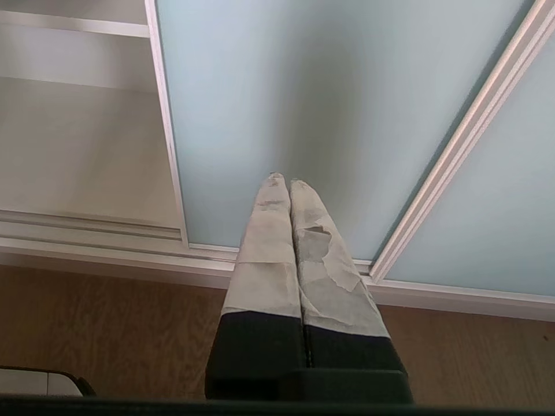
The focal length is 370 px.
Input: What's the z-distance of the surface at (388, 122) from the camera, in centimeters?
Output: Approx. 48.8 cm.
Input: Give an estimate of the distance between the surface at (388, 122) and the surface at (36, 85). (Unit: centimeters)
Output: Approx. 104.3 cm.
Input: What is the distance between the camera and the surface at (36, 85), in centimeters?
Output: Approx. 103.9 cm.
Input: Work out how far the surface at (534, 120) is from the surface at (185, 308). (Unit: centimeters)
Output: Approx. 65.6 cm.
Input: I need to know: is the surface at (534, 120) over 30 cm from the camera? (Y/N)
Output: Y.
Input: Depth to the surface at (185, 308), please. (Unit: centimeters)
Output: Approx. 75.6 cm.
